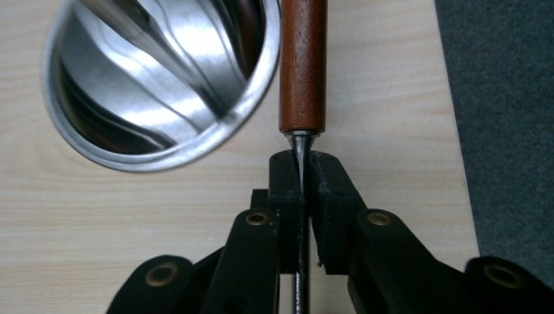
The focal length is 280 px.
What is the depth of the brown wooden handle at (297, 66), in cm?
9.5
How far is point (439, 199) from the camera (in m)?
0.13
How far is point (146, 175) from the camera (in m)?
0.16
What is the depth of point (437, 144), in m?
0.14
